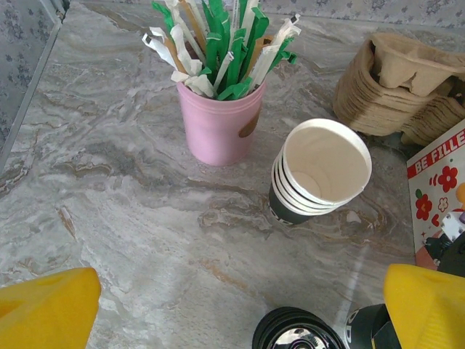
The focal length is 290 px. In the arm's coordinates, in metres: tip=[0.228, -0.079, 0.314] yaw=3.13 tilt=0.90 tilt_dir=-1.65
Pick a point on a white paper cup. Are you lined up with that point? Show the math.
White paper cup: pixel (327, 159)
Where the gripper would land if it went straight down: (220, 303)
Offset right in the picture ~ 0.119 m
Offset up in the picture ~ 0.153 m
Picture right, in the arm's axes = (cos(yaw), sin(yaw)) = (cos(3.13), sin(3.13)) = (-1.000, 0.012)
Picture up, in the arm's axes = (-sin(yaw), cos(yaw)) = (-0.012, -1.000)
Move = offset right * picture right + offset up * picture up = 0.119 * (-1.000, 0.012) + 0.153 * (-0.012, -1.000) = (-0.121, -0.152) m
New position = tip + move = (0.228, -0.079) + (-0.121, -0.152) = (0.107, -0.231) m
Length of the move = sqrt((-0.121)**2 + (-0.152)**2) = 0.194 m
Lined up (within 0.02 m)? 0.194 >= 0.02, so no
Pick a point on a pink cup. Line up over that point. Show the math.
Pink cup: pixel (220, 126)
Where the gripper would land if it went straight down: (220, 303)
Offset right in the picture ~ -0.008 m
Offset up in the picture ~ 0.190 m
Picture right, in the arm's axes = (cos(yaw), sin(yaw)) = (cos(3.13), sin(3.13)) = (-1.000, 0.012)
Picture up, in the arm's axes = (-sin(yaw), cos(yaw)) = (-0.012, -1.000)
Move = offset right * picture right + offset up * picture up = -0.008 * (-1.000, 0.012) + 0.190 * (-0.012, -1.000) = (0.006, -0.190) m
New position = tip + move = (0.228, -0.079) + (0.006, -0.190) = (0.234, -0.269) m
Length of the move = sqrt(0.006**2 + (-0.190)**2) = 0.190 m
Lined up before the move (within 0.02 m)? 0.190 >= 0.02, so no
